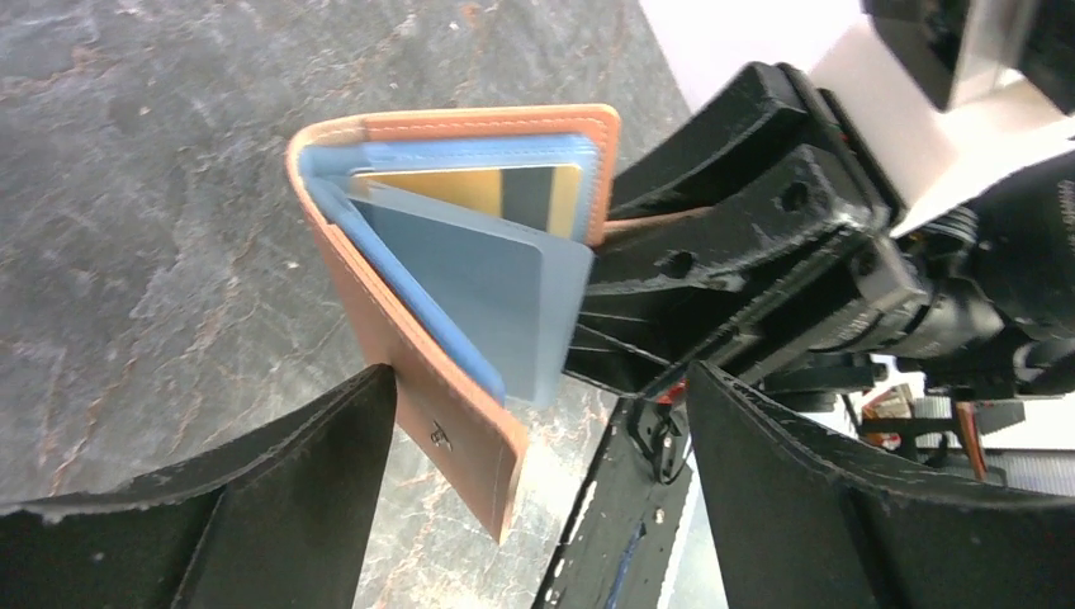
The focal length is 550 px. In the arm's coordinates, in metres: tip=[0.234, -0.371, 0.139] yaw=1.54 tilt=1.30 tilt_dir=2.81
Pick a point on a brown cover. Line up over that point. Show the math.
Brown cover: pixel (460, 425)
Going straight down, the gripper lands at: (319, 409)
Offset right in the image: about -0.035 m (as if seen from straight overhead; perspective puts the point's pixel right of the landing spot)
Offset up in the image: about -0.016 m
Image right, in the arm's axes = (cos(yaw), sin(yaw)) = (cos(1.54), sin(1.54)) = (0.031, 1.000)
Image up, in the arm's axes = (-sin(yaw), cos(yaw)) = (-1.000, 0.031)
Move = offset right * image right + offset up * image up = -0.035 * (0.031, 1.000) + (-0.016) * (-1.000, 0.031) = (0.015, -0.035) m
Goal = tip + move = (0.234, -0.371) + (0.015, -0.035) = (0.249, -0.406) m
Length of the move = sqrt(0.015^2 + (-0.035)^2) = 0.038 m
Lined up to begin with (within 0.02 m)? 0.038 >= 0.02, so no
